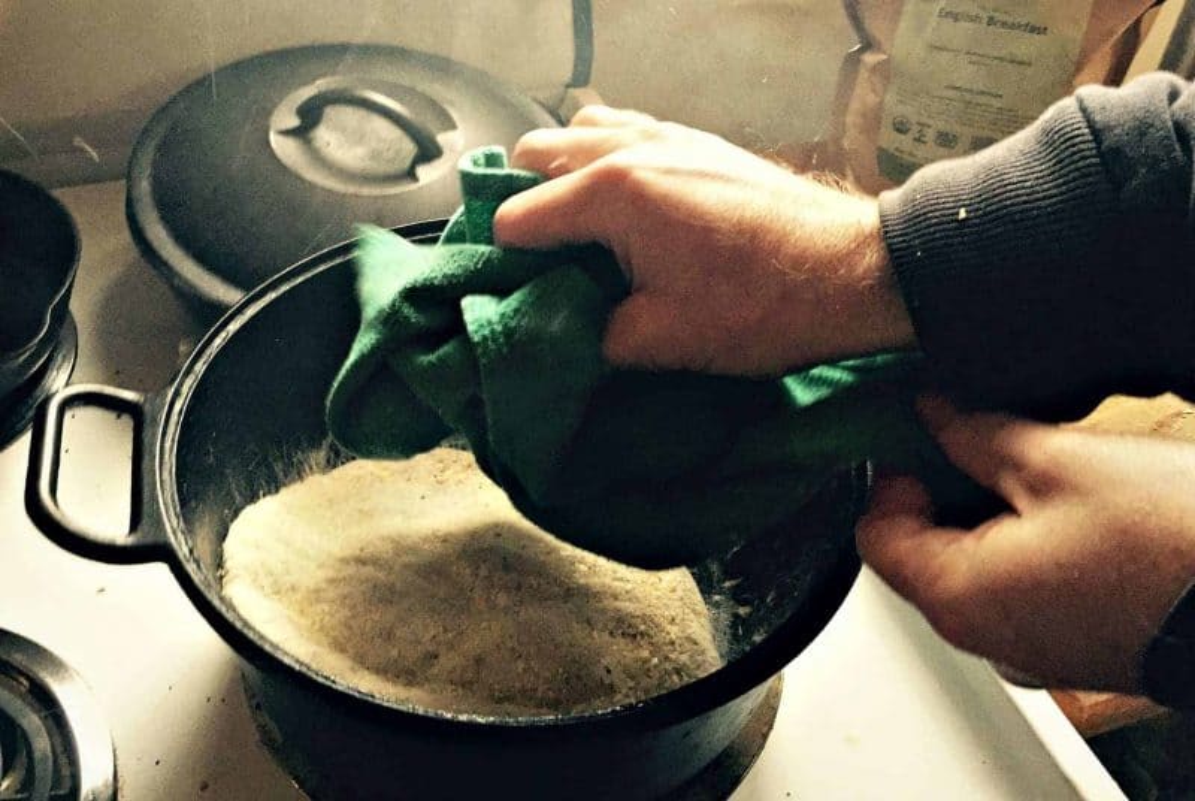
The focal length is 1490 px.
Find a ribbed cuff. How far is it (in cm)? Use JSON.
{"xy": [1006, 262], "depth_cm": 51.7}
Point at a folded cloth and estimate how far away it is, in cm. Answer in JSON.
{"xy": [587, 408], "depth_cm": 55.8}
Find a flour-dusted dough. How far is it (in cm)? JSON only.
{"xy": [457, 597], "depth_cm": 65.1}
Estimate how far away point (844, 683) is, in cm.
69.7
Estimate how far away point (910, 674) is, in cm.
70.1
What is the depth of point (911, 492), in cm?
55.2
